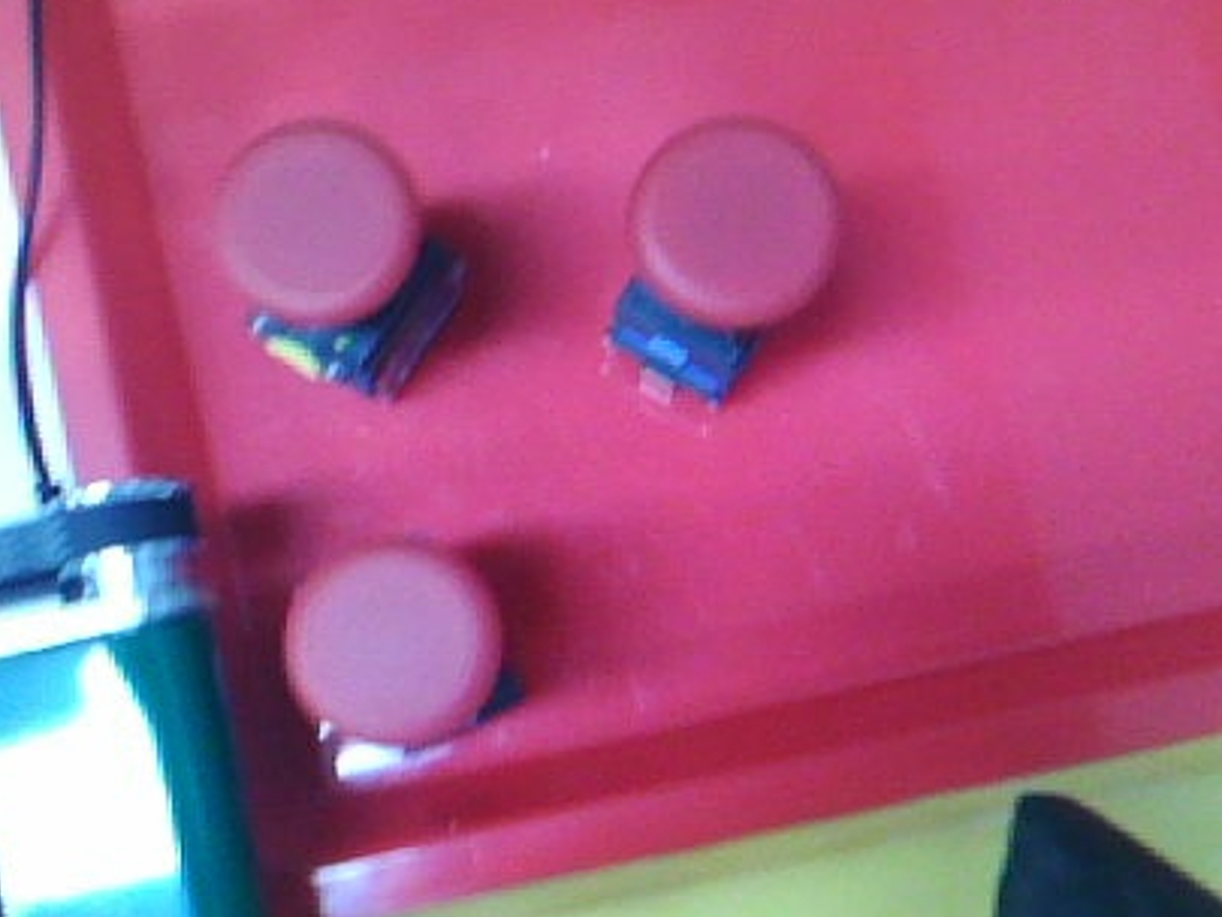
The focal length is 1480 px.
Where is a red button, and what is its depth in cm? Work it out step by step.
Pixel: (315, 197)
Edges: (218, 224), (420, 224)
Size in pixels = 420 − 218 = 202 px
Physical size ≈ 3.7 cm
Depth = focal length × physical size ÷ size in pixels = 1480 × 3.7 ÷ 202 = 27.1 cm
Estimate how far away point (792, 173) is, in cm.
26.4
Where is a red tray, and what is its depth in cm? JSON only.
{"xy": [1093, 475], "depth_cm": 33.2}
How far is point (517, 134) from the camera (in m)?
0.35
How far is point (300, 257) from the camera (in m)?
0.27
